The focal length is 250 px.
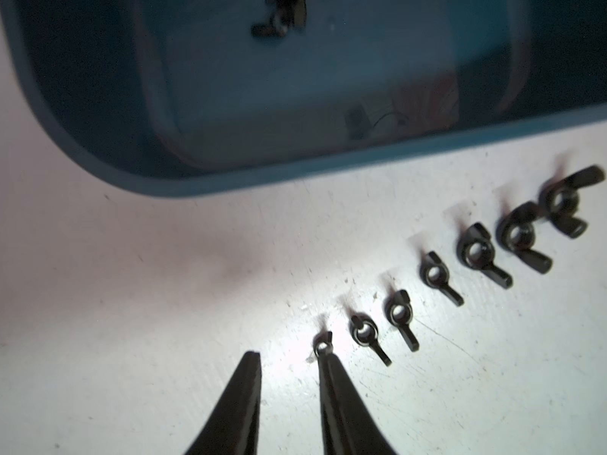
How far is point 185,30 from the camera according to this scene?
13.6 cm

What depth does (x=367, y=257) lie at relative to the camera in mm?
158

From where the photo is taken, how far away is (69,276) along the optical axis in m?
0.141

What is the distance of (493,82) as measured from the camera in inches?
6.08

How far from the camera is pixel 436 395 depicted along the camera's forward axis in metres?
0.169

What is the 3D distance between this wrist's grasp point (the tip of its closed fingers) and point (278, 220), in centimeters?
7.7

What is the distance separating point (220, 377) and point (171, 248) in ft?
0.263

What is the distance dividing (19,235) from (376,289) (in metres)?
0.212

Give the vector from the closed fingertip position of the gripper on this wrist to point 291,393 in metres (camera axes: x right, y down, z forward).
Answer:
(-0.002, 0.048, 0.064)

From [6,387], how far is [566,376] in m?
0.350

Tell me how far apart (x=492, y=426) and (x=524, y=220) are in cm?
12.7

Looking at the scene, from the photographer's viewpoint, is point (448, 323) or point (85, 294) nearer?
point (85, 294)

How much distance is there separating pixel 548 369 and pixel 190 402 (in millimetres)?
229

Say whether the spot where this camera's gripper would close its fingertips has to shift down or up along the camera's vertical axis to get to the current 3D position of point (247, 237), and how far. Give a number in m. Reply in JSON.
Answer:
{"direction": "up", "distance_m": 0.044}

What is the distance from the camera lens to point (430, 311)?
0.541ft

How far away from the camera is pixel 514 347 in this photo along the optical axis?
0.565ft

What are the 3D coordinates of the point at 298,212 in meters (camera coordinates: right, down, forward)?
(-0.004, -0.009, 0.152)

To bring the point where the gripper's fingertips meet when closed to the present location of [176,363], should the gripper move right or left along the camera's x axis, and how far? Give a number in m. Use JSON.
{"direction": "left", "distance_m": 0.072}

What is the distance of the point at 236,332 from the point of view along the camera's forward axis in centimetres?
15.4

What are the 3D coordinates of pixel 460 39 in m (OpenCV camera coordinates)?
(0.090, -0.102, 0.151)

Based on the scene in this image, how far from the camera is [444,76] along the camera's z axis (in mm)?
152

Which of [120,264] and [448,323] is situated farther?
[448,323]

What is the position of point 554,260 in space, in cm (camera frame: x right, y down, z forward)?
(15.7, 1.9, 17.0)

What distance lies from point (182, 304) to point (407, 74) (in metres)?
0.183
